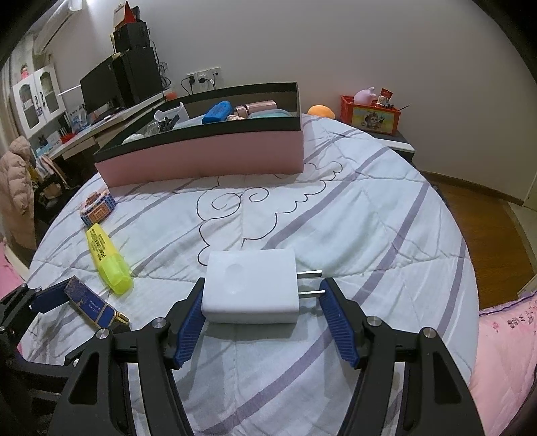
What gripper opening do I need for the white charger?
0.048 m
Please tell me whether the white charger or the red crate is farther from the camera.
The red crate
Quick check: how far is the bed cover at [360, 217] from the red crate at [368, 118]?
1.066 m
